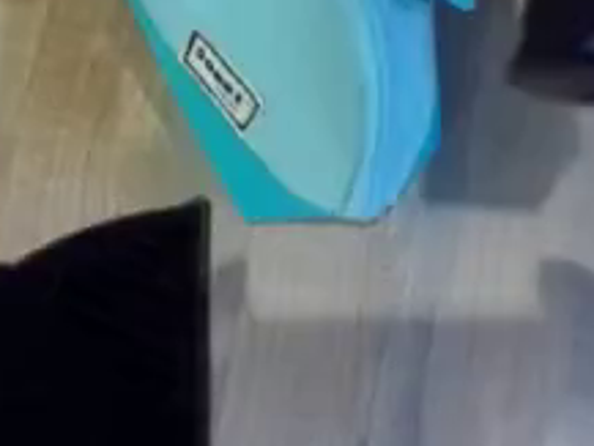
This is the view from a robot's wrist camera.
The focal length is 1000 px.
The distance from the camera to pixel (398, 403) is 33.3 cm.
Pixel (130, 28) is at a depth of 35.9 cm.
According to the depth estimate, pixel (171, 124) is 35.2 cm from the camera.
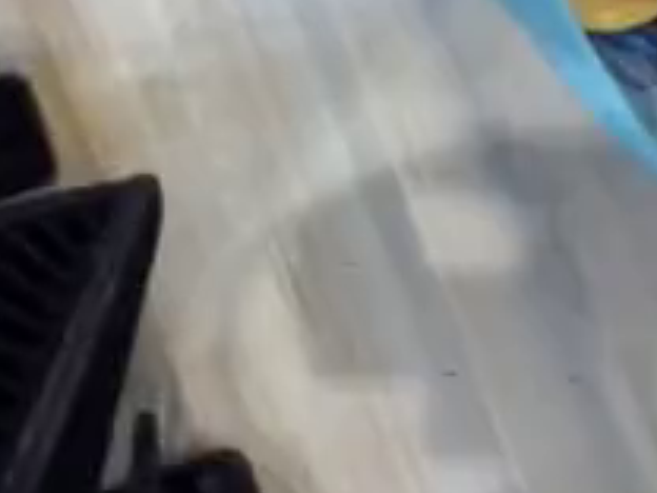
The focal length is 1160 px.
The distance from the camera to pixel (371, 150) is 44.6 cm.
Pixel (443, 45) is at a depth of 43.3 cm.
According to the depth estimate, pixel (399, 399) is 46.2 cm from the camera.
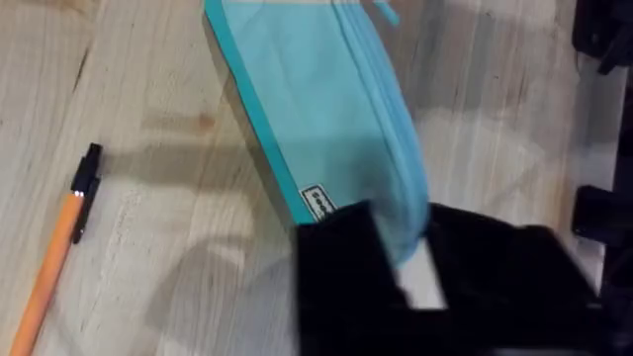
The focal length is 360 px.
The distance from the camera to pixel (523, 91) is 31.7 cm.
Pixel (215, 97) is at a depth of 25.6 cm.
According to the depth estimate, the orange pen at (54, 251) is 22.2 cm from the camera.
